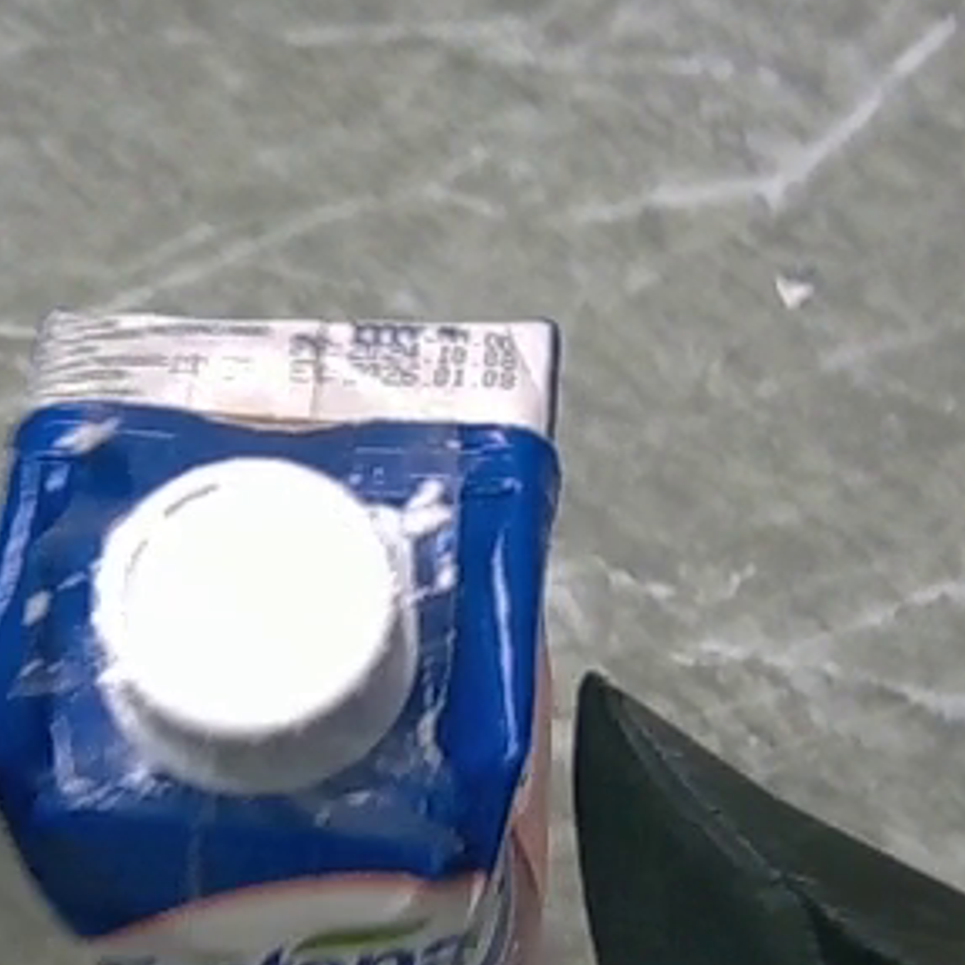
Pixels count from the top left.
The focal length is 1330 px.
[request] Because of the white cap @ <257, 593>, which side of the frame is the safe lane, right or left? Answer in JSON.
[reply] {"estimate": "right"}
[request] Which side edge of the image is the juice carton @ <257, 711> close to, left or right? Answer in JSON.
[reply] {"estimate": "left"}
[request] Swinging the camera left or right: which one points it more away from the juice carton @ <257, 711>? Answer in JSON.
[reply] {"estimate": "right"}
